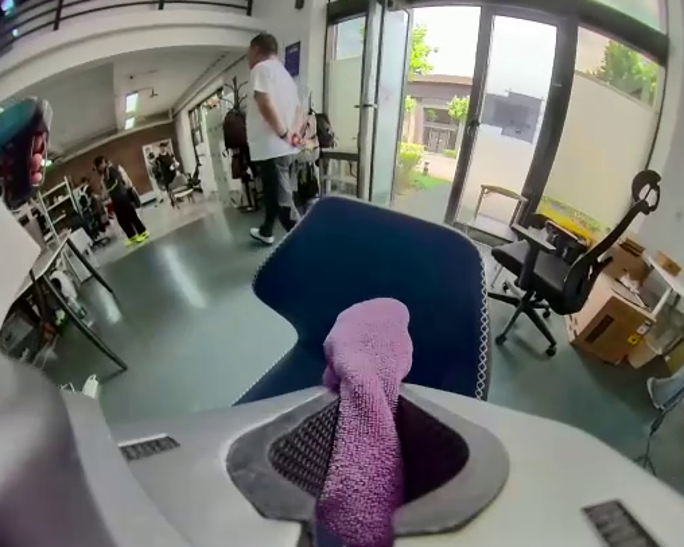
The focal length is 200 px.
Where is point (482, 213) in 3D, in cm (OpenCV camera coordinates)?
(151.4, -68.1, 186.4)

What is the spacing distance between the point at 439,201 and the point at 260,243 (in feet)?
6.874

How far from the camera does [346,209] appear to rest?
13.12 inches

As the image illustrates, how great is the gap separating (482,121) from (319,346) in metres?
2.359

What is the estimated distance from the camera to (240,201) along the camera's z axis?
291.3 cm

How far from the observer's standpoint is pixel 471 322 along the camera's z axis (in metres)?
0.226

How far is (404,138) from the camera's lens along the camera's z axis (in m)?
2.102

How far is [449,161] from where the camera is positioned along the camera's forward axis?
1.895 m

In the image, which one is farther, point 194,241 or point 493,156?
point 194,241

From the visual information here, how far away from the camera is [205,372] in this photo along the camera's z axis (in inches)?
38.64

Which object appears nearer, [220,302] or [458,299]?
[458,299]

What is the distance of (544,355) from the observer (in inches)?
34.13

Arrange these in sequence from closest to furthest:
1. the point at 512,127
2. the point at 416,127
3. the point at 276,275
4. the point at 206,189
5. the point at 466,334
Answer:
the point at 466,334 < the point at 276,275 < the point at 512,127 < the point at 416,127 < the point at 206,189

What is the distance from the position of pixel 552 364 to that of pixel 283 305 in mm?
1569

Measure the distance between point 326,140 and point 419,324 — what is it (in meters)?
2.556

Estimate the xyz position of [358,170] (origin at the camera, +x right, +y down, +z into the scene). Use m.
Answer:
(0.145, -1.004, 1.866)

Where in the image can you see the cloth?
(370, 414)

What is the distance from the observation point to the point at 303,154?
217.9 cm
